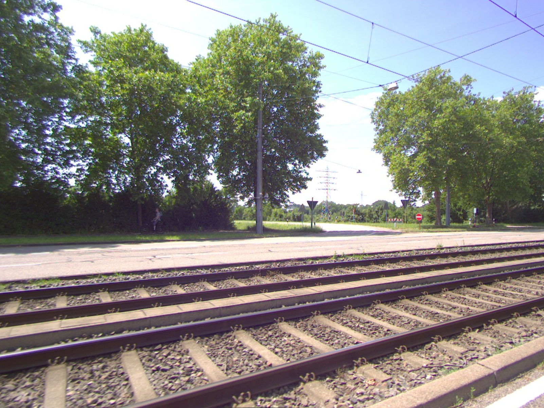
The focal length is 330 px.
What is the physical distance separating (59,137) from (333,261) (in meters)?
26.1

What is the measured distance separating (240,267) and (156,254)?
3.98 meters

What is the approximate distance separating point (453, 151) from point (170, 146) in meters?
29.1

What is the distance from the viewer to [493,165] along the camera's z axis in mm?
42264

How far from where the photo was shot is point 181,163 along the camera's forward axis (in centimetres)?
2344

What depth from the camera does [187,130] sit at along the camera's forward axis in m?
26.4

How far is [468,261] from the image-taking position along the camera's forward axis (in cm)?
1033

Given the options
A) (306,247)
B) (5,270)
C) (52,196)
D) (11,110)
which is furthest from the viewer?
(52,196)

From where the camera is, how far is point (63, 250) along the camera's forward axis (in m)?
12.0

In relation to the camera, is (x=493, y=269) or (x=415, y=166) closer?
(x=493, y=269)

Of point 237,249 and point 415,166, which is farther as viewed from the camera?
point 415,166

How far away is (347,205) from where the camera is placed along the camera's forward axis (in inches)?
2828

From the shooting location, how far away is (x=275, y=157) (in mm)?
33463

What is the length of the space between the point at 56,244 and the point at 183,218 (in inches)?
582

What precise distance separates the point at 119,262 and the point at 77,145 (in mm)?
17975

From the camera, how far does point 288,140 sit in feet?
95.3

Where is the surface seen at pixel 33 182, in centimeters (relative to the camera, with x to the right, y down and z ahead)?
(-1669, -146, 2296)

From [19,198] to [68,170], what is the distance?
3.43 meters

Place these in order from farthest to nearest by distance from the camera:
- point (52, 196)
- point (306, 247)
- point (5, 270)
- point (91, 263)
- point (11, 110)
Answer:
point (52, 196) > point (11, 110) > point (306, 247) > point (91, 263) > point (5, 270)

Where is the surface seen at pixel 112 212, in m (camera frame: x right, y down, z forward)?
(-12.39, 0.63, 25.59)

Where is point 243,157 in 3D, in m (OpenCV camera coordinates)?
(-2.48, -3.79, 28.63)

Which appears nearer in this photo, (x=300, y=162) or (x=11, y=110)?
(x=11, y=110)

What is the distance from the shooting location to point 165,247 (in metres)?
13.4
